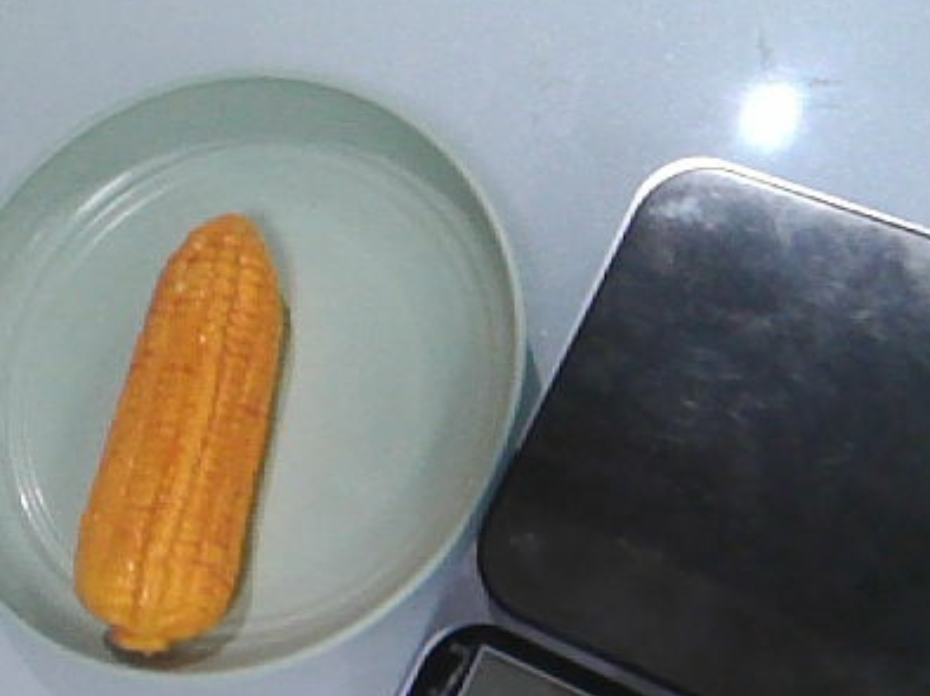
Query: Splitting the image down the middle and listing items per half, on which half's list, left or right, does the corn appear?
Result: Left.
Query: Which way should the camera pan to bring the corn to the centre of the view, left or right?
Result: Left.
